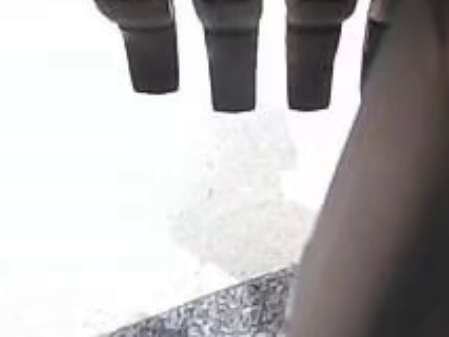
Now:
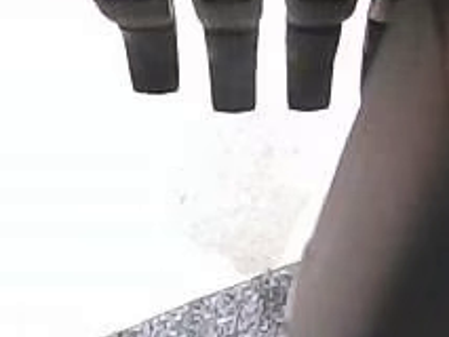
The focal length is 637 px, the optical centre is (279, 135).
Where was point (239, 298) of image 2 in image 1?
[263, 289]
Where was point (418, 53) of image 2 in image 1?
on the gripper
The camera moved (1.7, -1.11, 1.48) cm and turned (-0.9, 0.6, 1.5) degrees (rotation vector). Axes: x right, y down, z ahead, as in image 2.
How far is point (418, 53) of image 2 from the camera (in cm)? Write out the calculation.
Match in image 1: it moves with the camera, so can't triangulate
Estimated depth ~ 5.4 cm
